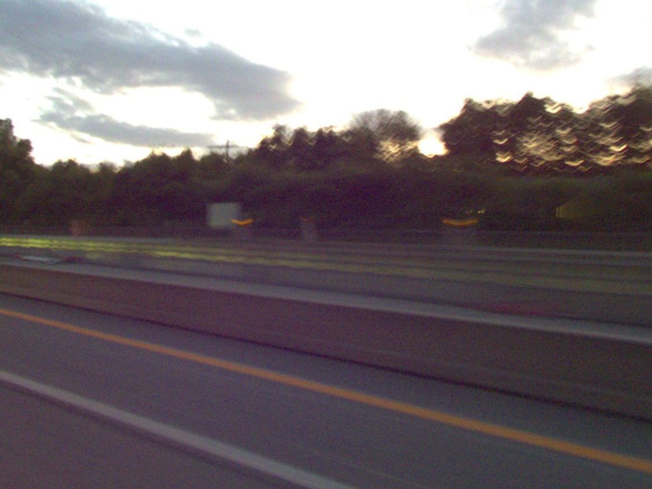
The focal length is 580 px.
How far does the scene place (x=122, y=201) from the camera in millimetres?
51520

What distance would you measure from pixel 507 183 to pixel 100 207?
123 ft

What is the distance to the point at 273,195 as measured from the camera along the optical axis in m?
42.5

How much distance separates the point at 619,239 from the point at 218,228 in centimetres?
2664

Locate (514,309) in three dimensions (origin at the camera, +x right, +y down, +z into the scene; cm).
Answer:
(277, 93, 906)

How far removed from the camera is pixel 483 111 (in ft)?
162

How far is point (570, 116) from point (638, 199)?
68.4 feet

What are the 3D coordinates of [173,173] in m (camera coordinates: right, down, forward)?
(-13.30, -6.01, 49.05)

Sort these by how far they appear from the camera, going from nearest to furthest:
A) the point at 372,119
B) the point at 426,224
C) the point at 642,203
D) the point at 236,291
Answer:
the point at 236,291, the point at 642,203, the point at 426,224, the point at 372,119

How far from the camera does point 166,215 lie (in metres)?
48.0

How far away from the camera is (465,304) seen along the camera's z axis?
1008cm

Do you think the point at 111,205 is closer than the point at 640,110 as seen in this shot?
No

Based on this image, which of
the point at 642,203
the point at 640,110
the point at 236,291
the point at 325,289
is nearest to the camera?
the point at 236,291

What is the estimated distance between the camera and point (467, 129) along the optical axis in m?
49.8

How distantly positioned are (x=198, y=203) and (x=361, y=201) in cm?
1613

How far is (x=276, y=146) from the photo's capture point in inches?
2598

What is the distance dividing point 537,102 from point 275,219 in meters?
22.8

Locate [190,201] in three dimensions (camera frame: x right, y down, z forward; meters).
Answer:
(-11.42, -3.50, 47.58)

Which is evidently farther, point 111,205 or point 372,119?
point 372,119

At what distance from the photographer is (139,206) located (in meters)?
49.4

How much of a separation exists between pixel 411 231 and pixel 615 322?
2568cm

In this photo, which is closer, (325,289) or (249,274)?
(325,289)

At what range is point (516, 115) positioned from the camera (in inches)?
1881
